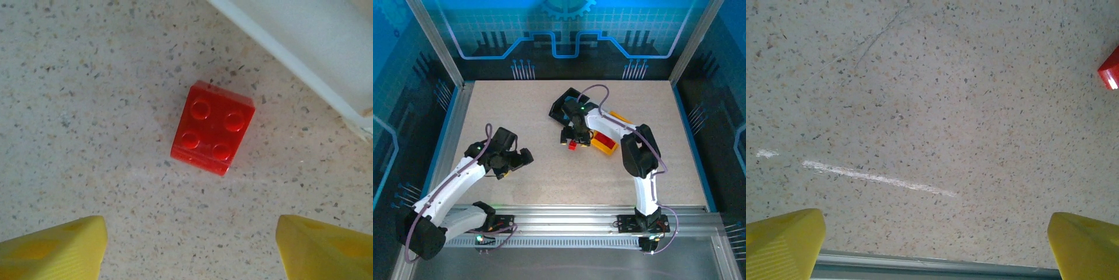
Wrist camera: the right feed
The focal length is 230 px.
Q: How far must the end effector move forward until its tips are level with the grey metal rail at [932, 265] in inches? No need to be exact. Digits only.
A: 4
Q: how much left or right till im lined up with the white scuff at [880, 177]
(Unit: inches) No need to be exact.
A: left 2
Q: how much do we translate the arm in the plane normal to the approach direction to target the grey metal rail at [932, 265]
(Unit: inches) No need to be exact.
A: left 0, then down 7
Q: what's the in-plane offset to the red lego at [1109, 68] from the tool tip's line
(Unit: inches) No need to be exact.
A: right 7, then up 1
Q: Along the direction of approach, how far does the red lego at [1109, 68] lie ahead of the tips in inches? No need to be exact. Digits only.
A: 7
